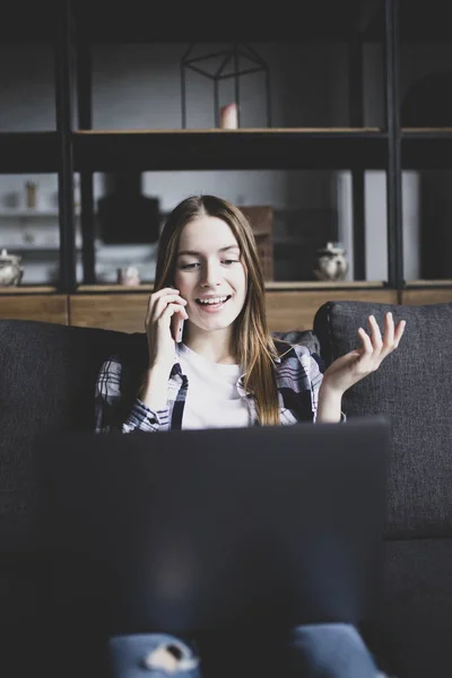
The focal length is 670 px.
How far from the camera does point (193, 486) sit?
720 millimetres

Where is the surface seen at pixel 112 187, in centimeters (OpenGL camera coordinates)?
(-51, 69, -305)

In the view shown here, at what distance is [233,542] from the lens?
74 centimetres

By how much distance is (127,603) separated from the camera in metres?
0.78

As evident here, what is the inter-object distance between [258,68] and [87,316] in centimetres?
148

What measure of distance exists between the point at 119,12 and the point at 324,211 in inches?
49.1

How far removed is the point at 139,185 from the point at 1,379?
189cm

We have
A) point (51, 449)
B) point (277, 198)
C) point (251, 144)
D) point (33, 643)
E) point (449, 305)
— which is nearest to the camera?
point (51, 449)

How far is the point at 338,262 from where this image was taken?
2625 millimetres

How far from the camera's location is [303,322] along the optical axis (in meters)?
2.44

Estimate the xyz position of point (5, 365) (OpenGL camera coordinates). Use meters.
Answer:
(-0.45, -0.05, -1.36)

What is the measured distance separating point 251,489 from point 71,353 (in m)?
0.78

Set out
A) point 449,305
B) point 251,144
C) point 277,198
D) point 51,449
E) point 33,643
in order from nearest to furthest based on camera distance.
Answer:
point 51,449 → point 33,643 → point 449,305 → point 251,144 → point 277,198

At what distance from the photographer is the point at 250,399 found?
1312 millimetres

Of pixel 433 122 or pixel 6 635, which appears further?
pixel 433 122

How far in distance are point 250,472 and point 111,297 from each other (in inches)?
69.7

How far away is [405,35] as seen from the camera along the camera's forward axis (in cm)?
304

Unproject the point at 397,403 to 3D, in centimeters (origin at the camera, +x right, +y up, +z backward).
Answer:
(34, -13, -134)

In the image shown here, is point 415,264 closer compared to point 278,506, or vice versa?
point 278,506

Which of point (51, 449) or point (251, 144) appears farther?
point (251, 144)

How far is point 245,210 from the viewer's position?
2.93 m

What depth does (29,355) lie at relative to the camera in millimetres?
1373

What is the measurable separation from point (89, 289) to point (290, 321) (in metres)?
0.74
